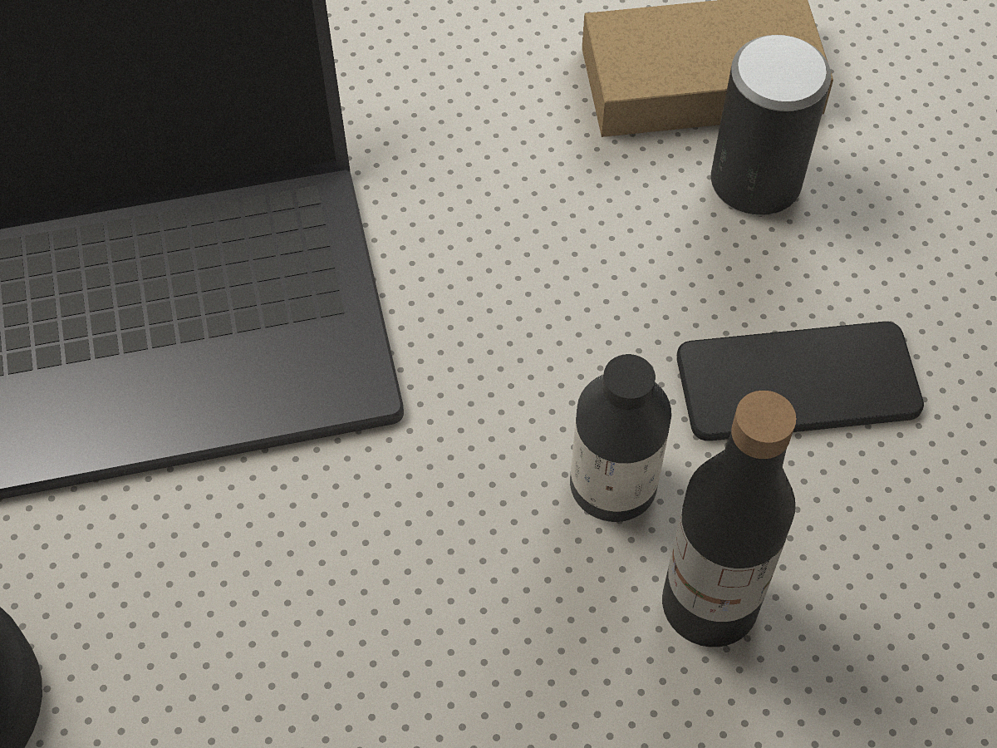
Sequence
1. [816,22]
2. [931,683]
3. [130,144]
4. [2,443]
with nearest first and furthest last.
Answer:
[931,683] → [2,443] → [130,144] → [816,22]

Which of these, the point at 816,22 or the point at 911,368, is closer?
the point at 911,368

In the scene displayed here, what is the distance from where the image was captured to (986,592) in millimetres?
1012

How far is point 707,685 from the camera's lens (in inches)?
38.54

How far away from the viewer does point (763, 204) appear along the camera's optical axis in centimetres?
114.6

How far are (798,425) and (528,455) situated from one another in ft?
0.582

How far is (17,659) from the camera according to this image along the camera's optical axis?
0.947m

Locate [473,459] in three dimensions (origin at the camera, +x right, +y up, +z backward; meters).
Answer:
(-0.016, -0.055, -1.058)

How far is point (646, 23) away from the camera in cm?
120.4

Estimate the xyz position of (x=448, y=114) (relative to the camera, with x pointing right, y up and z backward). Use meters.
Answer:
(-0.037, 0.193, -1.209)

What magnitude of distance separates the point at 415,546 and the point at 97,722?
218mm

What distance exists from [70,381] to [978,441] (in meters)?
0.599

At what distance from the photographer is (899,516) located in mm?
1039

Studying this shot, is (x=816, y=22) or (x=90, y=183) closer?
(x=90, y=183)

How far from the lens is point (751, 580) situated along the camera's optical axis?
0.911 metres

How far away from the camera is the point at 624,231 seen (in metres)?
1.154

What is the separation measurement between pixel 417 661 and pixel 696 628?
0.170m
